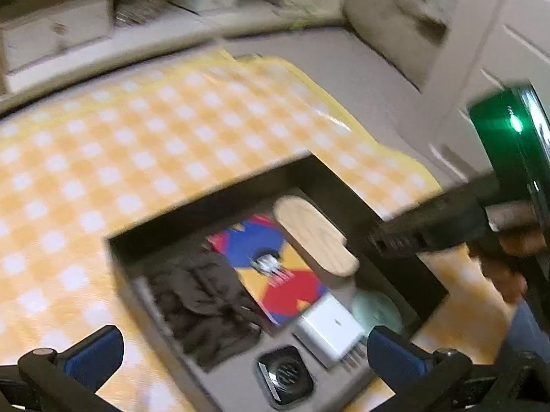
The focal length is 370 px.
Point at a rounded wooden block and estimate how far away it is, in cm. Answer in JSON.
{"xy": [296, 215], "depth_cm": 33.5}
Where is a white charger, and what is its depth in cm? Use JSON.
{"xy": [326, 329], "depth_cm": 27.1}
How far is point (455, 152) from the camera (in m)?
0.48
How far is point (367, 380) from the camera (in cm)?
26.8
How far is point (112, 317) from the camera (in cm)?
26.7
